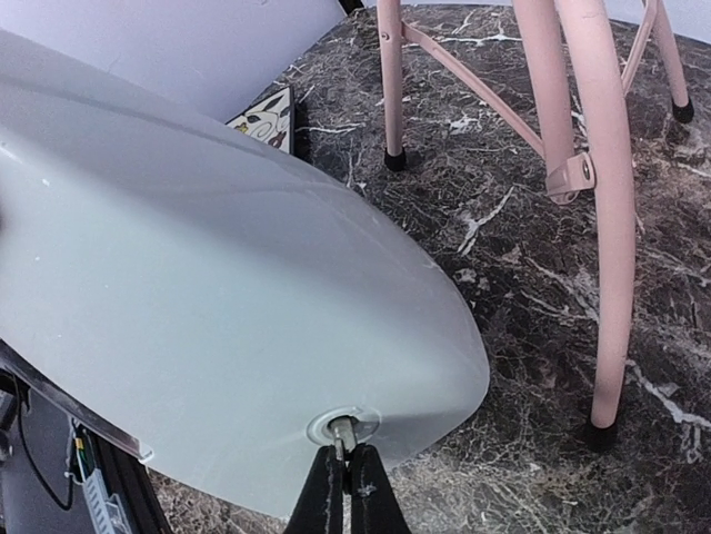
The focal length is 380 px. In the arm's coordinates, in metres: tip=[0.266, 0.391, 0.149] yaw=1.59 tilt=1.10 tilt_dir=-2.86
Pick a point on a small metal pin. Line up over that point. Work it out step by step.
Small metal pin: pixel (342, 428)
Where the gripper would land: (346, 461)
Error right in the picture ≈ 0.003 m
Error up in the picture ≈ 0.008 m
Picture right, in the arm's axes = (cos(yaw), sin(yaw)) = (cos(1.59), sin(1.59)) = (-0.019, 1.000)
Picture up, in the arm's axes = (-sin(yaw), cos(yaw)) = (-1.000, -0.019)
Move = error right × picture right + error up × picture up = 0.003 × (-0.019, 1.000) + 0.008 × (-1.000, -0.019) = (-0.008, 0.003) m
Goal = tip + move = (0.266, 0.391) + (-0.008, 0.003) = (0.258, 0.394) m
Distance to move = √((-0.008)² + 0.003²) = 0.009 m
Lined up before moving (within 0.02 m)? 0.009 < 0.02, so yes
